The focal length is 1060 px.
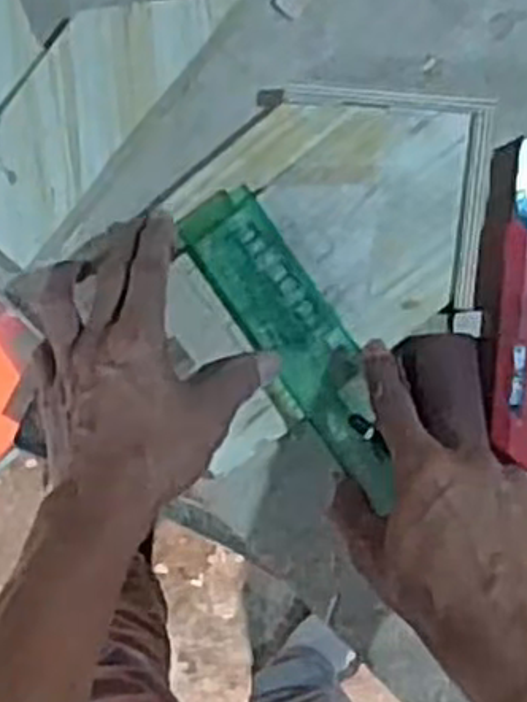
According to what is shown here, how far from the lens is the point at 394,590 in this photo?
0.510 m

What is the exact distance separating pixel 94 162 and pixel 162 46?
0.244ft

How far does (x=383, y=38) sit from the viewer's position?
2.056 ft

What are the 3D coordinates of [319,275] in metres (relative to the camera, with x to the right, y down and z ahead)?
(0.030, -0.040, 0.584)

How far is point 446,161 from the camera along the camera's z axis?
0.604m

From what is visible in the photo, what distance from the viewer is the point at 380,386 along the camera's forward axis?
1.831ft

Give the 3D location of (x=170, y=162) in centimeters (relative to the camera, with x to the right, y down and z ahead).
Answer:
(-5.5, -10.8, 62.6)

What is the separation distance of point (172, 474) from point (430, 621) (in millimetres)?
139

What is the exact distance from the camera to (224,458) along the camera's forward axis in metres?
0.598

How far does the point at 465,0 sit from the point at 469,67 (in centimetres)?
3.7

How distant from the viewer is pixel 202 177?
0.607 metres

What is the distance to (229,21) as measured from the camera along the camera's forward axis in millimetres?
613

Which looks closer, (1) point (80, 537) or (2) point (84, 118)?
(1) point (80, 537)

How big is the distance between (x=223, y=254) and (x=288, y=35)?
134 millimetres

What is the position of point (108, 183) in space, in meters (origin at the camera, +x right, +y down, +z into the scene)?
(-0.089, -0.095, 0.616)

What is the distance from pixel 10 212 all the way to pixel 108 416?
15.9 cm

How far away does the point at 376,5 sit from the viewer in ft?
2.056

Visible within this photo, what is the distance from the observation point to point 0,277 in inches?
24.20

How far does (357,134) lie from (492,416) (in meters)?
0.174
